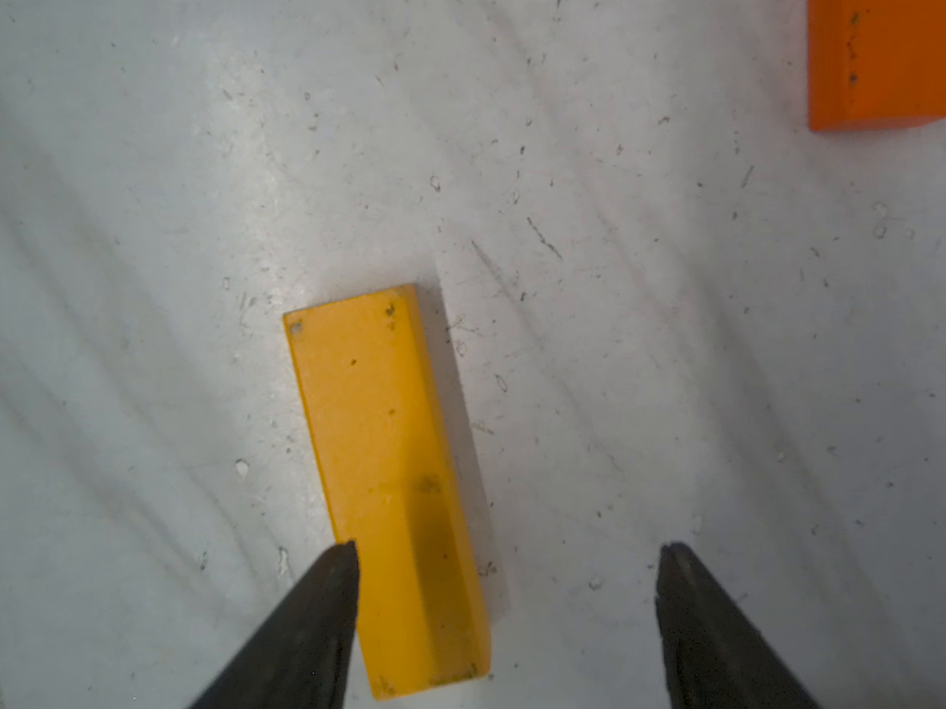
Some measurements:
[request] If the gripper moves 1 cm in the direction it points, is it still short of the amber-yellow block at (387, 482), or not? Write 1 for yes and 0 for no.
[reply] 1
